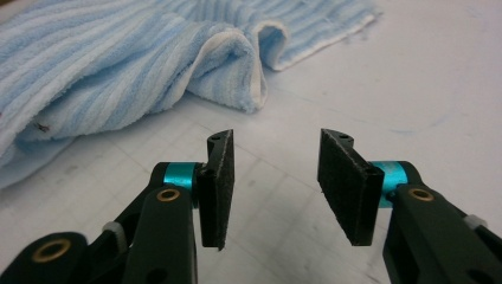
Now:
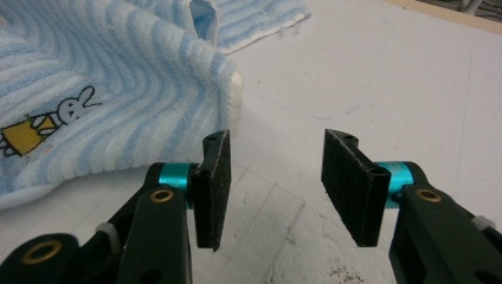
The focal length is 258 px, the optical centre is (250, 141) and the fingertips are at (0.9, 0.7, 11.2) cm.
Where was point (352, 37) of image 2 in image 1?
[433, 36]
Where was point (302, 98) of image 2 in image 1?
[376, 109]
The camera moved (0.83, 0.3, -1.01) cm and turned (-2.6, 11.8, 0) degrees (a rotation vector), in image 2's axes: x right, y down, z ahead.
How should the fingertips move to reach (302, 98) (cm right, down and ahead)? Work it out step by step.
In image 1: (376, 109)
Lens distortion: small
Without the rotation = (376, 109) rotated by (2.6, -11.8, 0) degrees = (316, 100)
Shift in x = 316 - 302 = 14 px
Pixels from centre = 316 - 250 = 66 px
Depth = (focal length · move right - pixels from centre · move ahead) / shift = (258 · 0.83 - 66 · (-1.01)) / 14 = (214.14 - (-66.66)) / 14 = 280.8 / 14 = 20.1 cm
Right of the camera = (x - centre x) · depth / focal length = (302 - 250) · 20.1 / 258 = 4.1 cm
Down from the camera = (y - centre y) · depth / focal length = (98 - 141) · 20.1 / 258 = -3.4 cm
From the fingertips = (right, down, depth) - fingertips = (4.1, -3.4, 20.1) - (0.9, 0.7, 11.2) = (3.2, -4.1, 8.9) cm
If I closed now, would that point be between the fingertips? no
